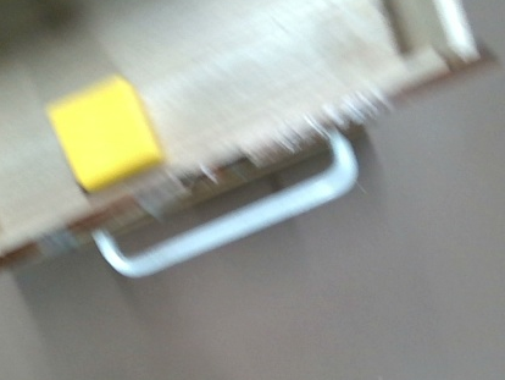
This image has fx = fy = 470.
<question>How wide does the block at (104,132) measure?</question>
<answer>5.1 cm</answer>
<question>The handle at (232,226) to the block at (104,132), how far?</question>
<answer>9.1 cm</answer>
